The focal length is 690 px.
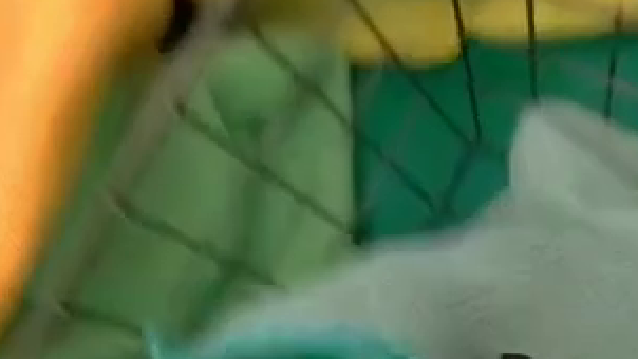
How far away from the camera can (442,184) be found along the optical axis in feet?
0.883

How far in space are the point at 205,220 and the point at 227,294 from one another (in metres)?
0.035

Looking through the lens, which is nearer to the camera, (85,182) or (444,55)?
(85,182)

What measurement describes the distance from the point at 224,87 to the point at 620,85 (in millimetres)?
148

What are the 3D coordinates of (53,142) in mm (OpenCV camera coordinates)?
(-75, -10, 203)

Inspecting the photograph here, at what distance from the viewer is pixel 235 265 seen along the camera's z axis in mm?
272

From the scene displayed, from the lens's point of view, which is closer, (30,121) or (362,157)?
(30,121)

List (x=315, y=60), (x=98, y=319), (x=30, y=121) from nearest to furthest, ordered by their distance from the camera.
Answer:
(x=30, y=121), (x=98, y=319), (x=315, y=60)

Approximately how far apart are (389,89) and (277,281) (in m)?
0.093

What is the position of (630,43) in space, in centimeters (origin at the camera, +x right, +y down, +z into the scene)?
(12.0, -5.2, 26.3)

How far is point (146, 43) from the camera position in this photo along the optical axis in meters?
0.248

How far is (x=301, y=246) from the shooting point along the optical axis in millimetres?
274

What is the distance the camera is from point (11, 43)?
0.700ft

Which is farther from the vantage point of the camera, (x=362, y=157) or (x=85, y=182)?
(x=362, y=157)

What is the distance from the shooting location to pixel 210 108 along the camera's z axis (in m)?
0.258

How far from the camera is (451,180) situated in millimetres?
268

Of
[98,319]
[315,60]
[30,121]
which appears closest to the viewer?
[30,121]

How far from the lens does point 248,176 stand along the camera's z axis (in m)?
0.270

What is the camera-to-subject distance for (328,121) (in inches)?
11.11

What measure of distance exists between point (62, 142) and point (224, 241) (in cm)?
7.8

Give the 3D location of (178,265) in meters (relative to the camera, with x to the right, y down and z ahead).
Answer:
(-0.051, 0.032, 0.255)

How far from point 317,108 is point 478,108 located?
0.211 ft

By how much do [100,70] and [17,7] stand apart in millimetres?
30
